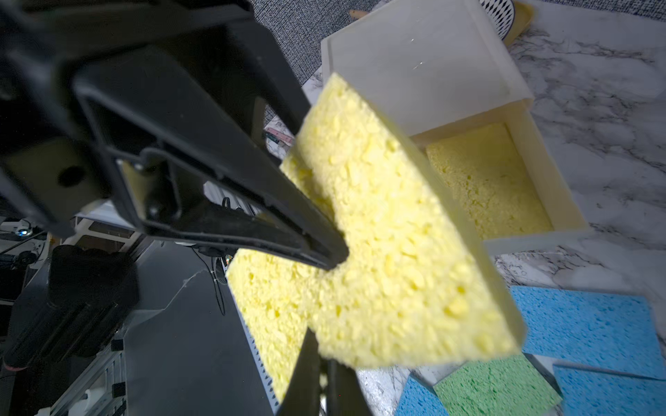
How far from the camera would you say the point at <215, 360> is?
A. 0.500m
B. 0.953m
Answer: A. 0.500m
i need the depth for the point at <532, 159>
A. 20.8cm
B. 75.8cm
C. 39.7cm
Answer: A. 20.8cm
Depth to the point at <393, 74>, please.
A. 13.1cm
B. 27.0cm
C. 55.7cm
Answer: B. 27.0cm
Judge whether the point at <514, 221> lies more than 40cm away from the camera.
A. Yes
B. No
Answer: B. No
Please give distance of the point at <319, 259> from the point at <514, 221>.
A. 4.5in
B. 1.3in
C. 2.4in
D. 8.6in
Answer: D. 8.6in
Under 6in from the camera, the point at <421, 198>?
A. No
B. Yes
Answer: B. Yes
